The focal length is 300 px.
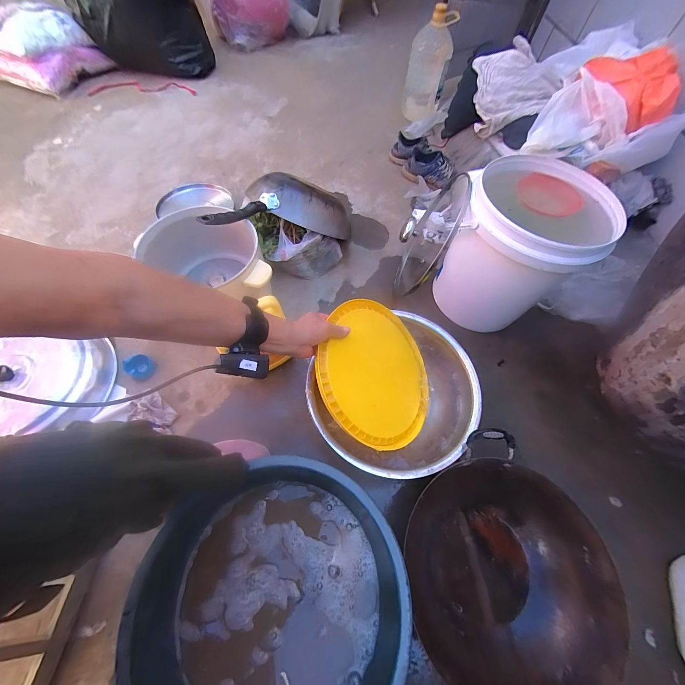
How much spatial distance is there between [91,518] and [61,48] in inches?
75.53

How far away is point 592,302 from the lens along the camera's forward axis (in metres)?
0.83

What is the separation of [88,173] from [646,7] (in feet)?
6.42

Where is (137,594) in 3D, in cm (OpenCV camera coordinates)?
(-29.7, 36.5, 42.9)

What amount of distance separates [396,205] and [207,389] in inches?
34.25

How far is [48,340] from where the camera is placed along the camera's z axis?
65.4 cm

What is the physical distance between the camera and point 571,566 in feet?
1.75

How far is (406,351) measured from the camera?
2.228ft

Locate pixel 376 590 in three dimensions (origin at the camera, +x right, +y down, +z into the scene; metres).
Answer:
(0.058, 0.423, 0.506)

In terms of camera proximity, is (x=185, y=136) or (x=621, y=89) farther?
(x=185, y=136)

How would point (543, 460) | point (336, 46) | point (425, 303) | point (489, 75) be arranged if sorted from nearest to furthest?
point (543, 460) < point (425, 303) < point (489, 75) < point (336, 46)

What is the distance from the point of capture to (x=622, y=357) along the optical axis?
633mm

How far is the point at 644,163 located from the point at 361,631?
1.46 metres

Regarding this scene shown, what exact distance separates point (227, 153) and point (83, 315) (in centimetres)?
117.5

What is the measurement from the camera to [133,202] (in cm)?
101.1

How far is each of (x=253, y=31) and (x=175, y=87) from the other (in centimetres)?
49.4

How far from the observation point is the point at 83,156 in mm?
1094

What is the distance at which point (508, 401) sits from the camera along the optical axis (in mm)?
745

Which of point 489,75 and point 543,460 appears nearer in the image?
point 543,460

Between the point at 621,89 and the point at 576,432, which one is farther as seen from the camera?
the point at 621,89

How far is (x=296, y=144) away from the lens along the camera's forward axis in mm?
1215

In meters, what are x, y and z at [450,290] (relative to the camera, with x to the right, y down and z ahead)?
(0.295, -0.142, 0.810)

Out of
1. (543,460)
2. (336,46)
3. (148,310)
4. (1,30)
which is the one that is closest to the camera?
(148,310)
